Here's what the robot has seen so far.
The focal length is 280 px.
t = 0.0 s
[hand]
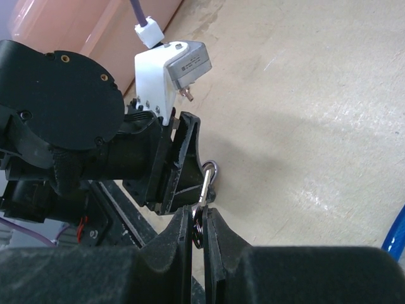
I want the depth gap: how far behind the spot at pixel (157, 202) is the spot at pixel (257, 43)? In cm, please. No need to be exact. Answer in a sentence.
With the spot at pixel (157, 202) set to zero depth, the spot at pixel (257, 43) sits at 12 cm.
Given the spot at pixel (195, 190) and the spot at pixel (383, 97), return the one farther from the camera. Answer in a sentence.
Comparing the spot at pixel (195, 190) with the spot at pixel (383, 97), the object at greater depth is the spot at pixel (195, 190).
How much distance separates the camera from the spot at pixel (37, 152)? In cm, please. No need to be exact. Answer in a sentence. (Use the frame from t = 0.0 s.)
Measured from the camera, the spot at pixel (37, 152) is 15 cm away.
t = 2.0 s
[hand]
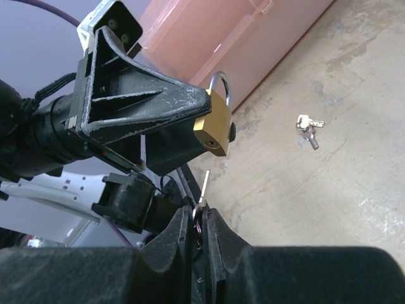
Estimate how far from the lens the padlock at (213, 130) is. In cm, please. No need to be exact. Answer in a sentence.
The camera sees the padlock at (213, 130) at a depth of 17 cm.
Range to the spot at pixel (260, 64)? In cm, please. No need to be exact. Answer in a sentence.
The distance from the camera to the spot at pixel (260, 64) is 49 cm.
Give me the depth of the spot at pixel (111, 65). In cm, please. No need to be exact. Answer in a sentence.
The spot at pixel (111, 65) has a depth from the camera of 21 cm.
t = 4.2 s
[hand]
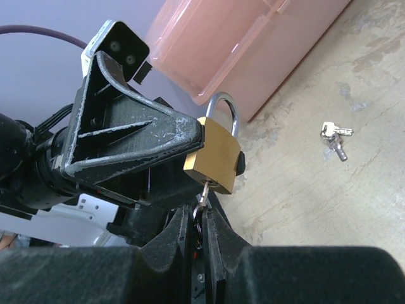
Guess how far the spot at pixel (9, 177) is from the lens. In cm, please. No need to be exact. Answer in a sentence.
Relative to the camera, the spot at pixel (9, 177) sits at a depth of 23 cm.
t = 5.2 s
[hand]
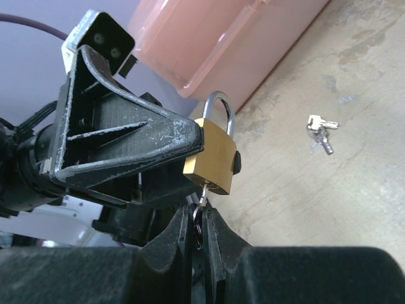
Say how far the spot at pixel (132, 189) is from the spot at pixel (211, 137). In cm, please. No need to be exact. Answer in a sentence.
Measured point to point, the spot at pixel (132, 189) and the spot at pixel (211, 137) are 8 cm apart.
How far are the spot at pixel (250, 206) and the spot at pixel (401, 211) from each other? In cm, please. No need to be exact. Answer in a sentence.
The 3D distance between the spot at pixel (250, 206) and the spot at pixel (401, 211) comes to 19 cm.
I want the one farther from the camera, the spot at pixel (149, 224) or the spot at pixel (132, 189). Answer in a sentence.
Of the pair the spot at pixel (149, 224) and the spot at pixel (132, 189), the one farther out is the spot at pixel (149, 224).
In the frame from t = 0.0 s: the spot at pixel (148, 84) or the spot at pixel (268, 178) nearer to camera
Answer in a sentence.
The spot at pixel (148, 84) and the spot at pixel (268, 178) differ in depth, and the closer of them is the spot at pixel (148, 84).
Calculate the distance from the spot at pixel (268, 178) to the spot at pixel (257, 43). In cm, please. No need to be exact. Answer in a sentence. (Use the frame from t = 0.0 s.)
Measured point to point, the spot at pixel (268, 178) and the spot at pixel (257, 43) are 20 cm apart.
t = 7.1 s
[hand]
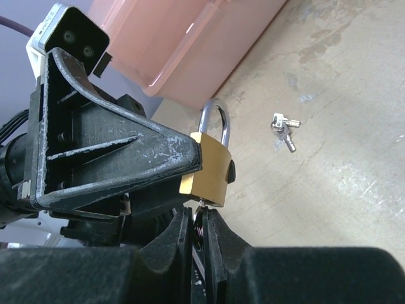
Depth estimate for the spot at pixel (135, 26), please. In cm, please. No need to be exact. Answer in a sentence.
In camera coordinates, the spot at pixel (135, 26) has a depth of 38 cm.
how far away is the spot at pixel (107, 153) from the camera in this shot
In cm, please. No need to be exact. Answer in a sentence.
From the viewpoint of this photo, the spot at pixel (107, 153) is 15 cm away.
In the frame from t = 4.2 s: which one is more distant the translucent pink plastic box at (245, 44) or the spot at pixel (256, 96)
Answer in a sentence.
Of the translucent pink plastic box at (245, 44) and the spot at pixel (256, 96), the one sitting further away is the spot at pixel (256, 96).
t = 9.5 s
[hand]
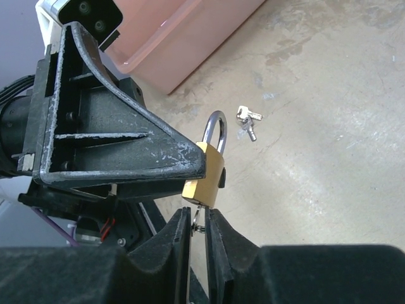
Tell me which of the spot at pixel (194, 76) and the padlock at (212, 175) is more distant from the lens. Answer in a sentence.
Between the spot at pixel (194, 76) and the padlock at (212, 175), the object deeper in the scene is the spot at pixel (194, 76).
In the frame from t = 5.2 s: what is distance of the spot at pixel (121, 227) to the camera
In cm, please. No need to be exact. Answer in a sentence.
The spot at pixel (121, 227) has a depth from the camera of 39 cm.
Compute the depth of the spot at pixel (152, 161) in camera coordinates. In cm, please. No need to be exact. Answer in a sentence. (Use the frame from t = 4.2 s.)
In camera coordinates, the spot at pixel (152, 161) has a depth of 15 cm.
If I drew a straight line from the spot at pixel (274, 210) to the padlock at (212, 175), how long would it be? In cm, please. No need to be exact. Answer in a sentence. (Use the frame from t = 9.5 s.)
The distance separating the spot at pixel (274, 210) and the padlock at (212, 175) is roughly 22 cm.
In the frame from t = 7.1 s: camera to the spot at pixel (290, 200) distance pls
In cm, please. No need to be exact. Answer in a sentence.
The z-distance from the camera to the spot at pixel (290, 200) is 33 cm.
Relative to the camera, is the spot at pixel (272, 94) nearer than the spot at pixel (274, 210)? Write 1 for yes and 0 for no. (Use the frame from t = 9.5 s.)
0
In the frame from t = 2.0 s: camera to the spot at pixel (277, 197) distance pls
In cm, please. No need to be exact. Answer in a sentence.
The photo places the spot at pixel (277, 197) at a depth of 38 cm.
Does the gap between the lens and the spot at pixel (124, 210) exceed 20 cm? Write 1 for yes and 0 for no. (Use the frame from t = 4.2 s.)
1
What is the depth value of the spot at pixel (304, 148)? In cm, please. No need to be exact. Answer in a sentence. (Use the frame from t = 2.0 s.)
The range from the camera to the spot at pixel (304, 148) is 38 cm.
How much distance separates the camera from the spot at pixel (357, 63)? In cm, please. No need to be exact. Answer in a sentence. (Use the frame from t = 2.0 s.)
The z-distance from the camera to the spot at pixel (357, 63) is 38 cm.
